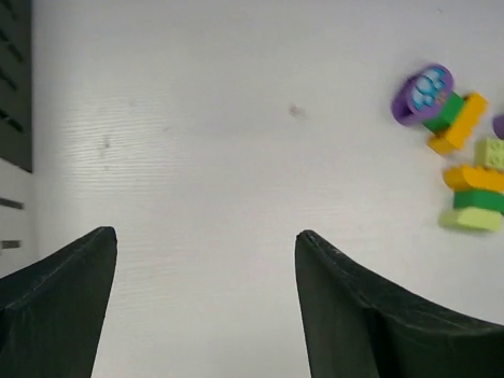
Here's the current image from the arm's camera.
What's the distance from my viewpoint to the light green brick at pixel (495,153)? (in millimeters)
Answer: About 437 mm.
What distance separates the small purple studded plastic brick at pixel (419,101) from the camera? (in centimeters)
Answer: About 41.8 cm.
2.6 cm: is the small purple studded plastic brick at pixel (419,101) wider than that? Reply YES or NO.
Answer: YES.
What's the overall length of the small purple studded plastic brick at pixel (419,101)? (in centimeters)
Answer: About 6.8 cm.
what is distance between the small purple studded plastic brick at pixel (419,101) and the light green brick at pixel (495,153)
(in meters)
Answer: About 0.105 m.
